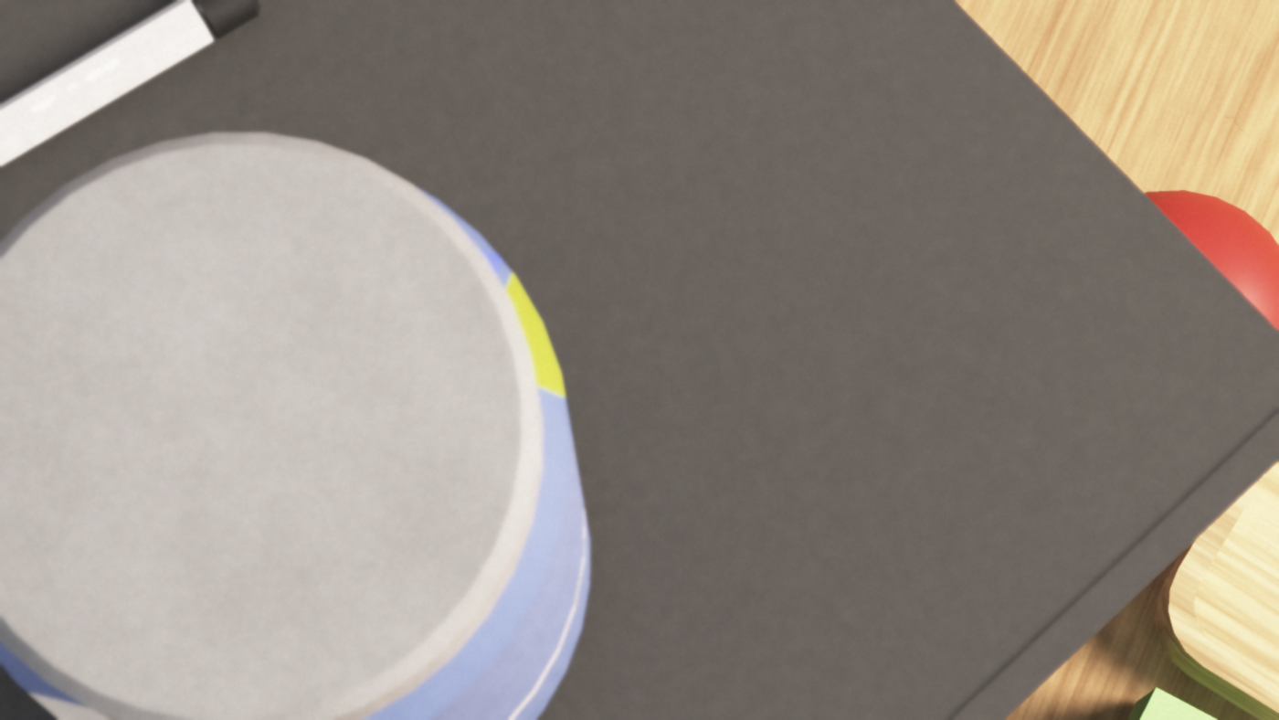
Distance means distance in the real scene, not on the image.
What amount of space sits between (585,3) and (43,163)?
0.090 metres

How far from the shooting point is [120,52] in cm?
52.6

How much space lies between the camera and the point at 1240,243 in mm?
782

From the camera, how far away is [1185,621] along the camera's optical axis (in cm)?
79.5

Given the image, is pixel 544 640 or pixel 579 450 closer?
pixel 544 640

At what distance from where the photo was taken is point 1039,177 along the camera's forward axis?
529 millimetres

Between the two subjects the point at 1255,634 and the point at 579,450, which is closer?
the point at 579,450

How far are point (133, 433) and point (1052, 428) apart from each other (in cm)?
17.6

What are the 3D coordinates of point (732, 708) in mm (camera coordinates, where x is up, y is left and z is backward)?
(-54, -14, -513)

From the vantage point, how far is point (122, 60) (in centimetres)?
52.6

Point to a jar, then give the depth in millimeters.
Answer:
(278, 449), 396 millimeters

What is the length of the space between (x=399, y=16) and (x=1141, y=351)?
0.129 m

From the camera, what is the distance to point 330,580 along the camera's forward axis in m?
0.393

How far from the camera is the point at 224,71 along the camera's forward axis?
1.752ft

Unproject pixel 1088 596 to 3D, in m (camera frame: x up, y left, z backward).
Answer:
(-0.036, -0.069, -0.516)

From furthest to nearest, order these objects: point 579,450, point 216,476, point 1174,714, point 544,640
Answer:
point 1174,714 → point 579,450 → point 544,640 → point 216,476

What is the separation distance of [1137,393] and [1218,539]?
11.22 inches

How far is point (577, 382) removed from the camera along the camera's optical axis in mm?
524
